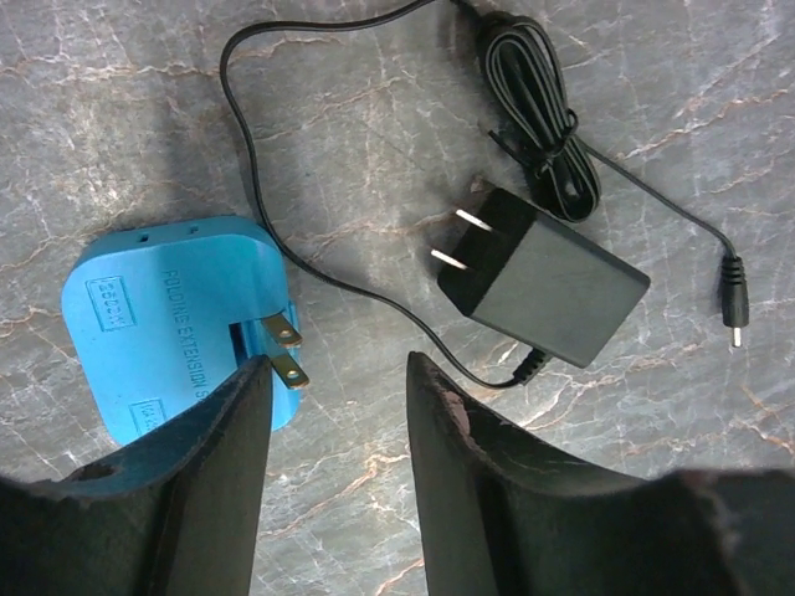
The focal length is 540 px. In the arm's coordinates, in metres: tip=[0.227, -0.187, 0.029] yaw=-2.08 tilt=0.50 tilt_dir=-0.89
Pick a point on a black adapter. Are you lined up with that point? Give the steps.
Black adapter: pixel (531, 278)
Spot straight below the gripper: (323, 330)
Error right in the image ≈ 0.053 m
Error up in the image ≈ 0.024 m
Image right, in the arm's axes = (cos(yaw), sin(yaw)) = (cos(-2.08), sin(-2.08)) = (-0.487, -0.873)
Image up, in the arm's axes = (-sin(yaw), cos(yaw)) = (0.873, -0.487)
Move = error right × image right + error up × image up = 0.053 × (-0.487, -0.873) + 0.024 × (0.873, -0.487) = (-0.005, -0.058) m
Target = tip + move = (0.227, -0.187) + (-0.005, -0.058) = (0.222, -0.245) m
Length of the move = √((-0.005)² + (-0.058)²) = 0.058 m
Lined up (within 0.02 m)? 0.058 ≥ 0.02, so no
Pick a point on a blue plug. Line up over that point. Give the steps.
Blue plug: pixel (175, 303)
Spot straight below the gripper: (323, 330)
Error right in the image ≈ -0.040 m
Error up in the image ≈ 0.021 m
Image right, in the arm's axes = (cos(yaw), sin(yaw)) = (cos(-2.08), sin(-2.08)) = (-0.487, -0.873)
Image up, in the arm's axes = (-sin(yaw), cos(yaw)) = (0.873, -0.487)
Move = error right × image right + error up × image up = -0.040 × (-0.487, -0.873) + 0.021 × (0.873, -0.487) = (0.038, 0.025) m
Target = tip + move = (0.227, -0.187) + (0.038, 0.025) = (0.265, -0.162) m
Length of the move = √(0.038² + 0.025²) = 0.045 m
Lined up to begin with (within 0.02 m)? 0.045 ≥ 0.02, so no
